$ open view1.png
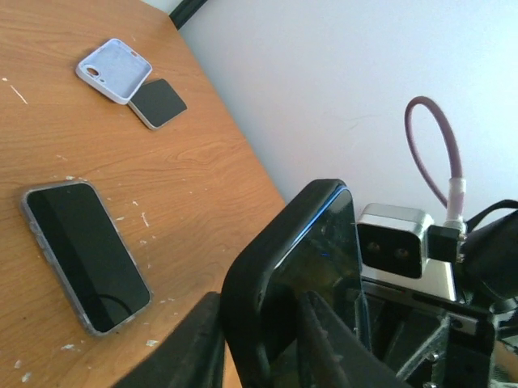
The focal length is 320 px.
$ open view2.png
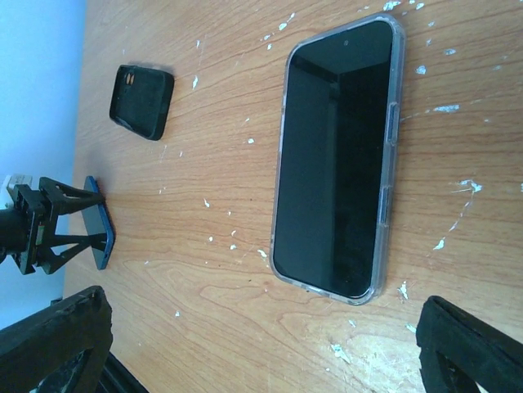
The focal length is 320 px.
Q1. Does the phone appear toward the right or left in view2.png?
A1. Right.

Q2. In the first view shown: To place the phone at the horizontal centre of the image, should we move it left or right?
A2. Right.

